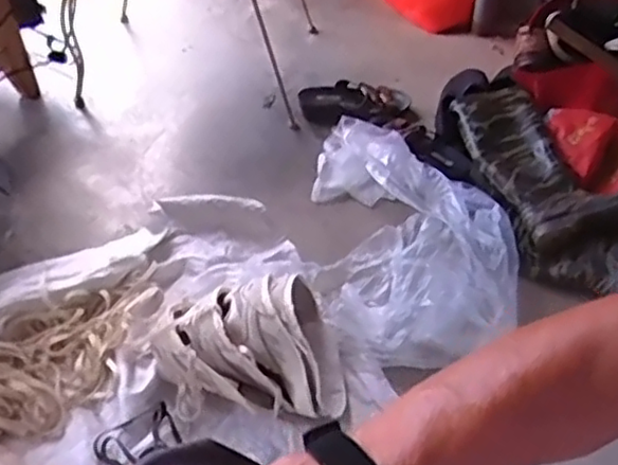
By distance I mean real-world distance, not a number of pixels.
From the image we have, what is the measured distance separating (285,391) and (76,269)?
16.17 inches

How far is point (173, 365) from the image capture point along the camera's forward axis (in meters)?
1.030

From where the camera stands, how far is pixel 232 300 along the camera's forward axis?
997 millimetres

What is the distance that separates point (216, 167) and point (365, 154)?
0.965 feet

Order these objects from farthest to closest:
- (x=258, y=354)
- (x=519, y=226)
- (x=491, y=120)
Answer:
(x=491, y=120), (x=519, y=226), (x=258, y=354)

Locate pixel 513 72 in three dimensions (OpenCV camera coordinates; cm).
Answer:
(43.1, -33.6, 141.1)

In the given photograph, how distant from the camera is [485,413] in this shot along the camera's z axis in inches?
12.53

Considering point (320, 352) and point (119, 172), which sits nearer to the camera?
point (320, 352)

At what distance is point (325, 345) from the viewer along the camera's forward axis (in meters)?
1.067

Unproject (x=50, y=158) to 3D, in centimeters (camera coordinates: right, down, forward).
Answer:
(-50.0, -14.5, 144.9)

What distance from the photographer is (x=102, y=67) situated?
66.57 inches

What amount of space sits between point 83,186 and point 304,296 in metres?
0.557

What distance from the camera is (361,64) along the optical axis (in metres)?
1.756

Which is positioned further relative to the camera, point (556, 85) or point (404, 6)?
point (404, 6)

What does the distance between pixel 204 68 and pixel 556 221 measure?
0.874 m

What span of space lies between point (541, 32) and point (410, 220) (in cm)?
48.0

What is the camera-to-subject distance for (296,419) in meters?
0.998

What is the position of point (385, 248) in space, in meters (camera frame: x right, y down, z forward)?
(0.138, 0.028, 1.212)

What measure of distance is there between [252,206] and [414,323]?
1.202 feet

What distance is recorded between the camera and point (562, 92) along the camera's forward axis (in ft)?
4.539

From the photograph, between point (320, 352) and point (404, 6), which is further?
point (404, 6)

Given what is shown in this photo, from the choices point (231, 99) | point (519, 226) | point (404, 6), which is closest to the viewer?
point (519, 226)

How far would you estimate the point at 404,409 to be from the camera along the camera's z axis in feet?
1.102
